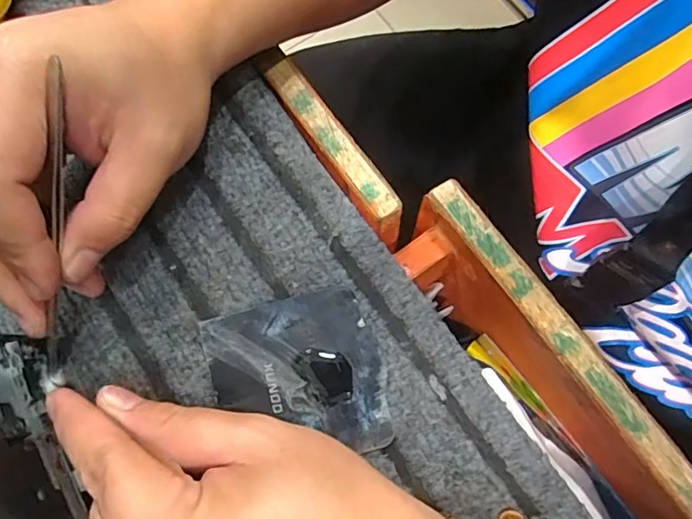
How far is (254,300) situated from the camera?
0.865 feet

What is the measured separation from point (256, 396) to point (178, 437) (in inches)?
2.31

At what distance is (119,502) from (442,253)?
0.197m

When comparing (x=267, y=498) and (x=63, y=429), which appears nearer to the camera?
(x=267, y=498)

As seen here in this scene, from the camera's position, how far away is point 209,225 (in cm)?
27.5

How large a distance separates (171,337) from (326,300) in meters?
0.077

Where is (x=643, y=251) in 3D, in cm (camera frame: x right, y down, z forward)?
(15.2, -0.4, 27.6)

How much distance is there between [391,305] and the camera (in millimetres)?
263

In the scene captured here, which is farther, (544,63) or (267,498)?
(544,63)

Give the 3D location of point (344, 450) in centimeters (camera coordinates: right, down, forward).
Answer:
(-0.1, 7.2, 20.1)

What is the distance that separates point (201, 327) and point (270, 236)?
0.057m

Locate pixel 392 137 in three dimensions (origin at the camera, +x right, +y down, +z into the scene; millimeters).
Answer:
(42, -112, 496)

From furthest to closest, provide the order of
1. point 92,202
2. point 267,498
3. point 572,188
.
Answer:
point 572,188, point 92,202, point 267,498

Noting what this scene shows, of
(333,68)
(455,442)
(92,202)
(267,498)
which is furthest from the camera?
(333,68)

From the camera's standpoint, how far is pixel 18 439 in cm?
19.6

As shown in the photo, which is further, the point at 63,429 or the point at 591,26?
the point at 591,26

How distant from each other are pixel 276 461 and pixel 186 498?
3.1 centimetres

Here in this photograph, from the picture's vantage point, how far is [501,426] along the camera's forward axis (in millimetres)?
247

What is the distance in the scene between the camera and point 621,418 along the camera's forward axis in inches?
9.88

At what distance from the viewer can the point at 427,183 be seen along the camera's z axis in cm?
50.3

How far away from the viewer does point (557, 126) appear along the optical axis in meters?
0.310

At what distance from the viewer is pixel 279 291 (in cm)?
26.6

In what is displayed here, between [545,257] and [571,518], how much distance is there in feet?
0.524
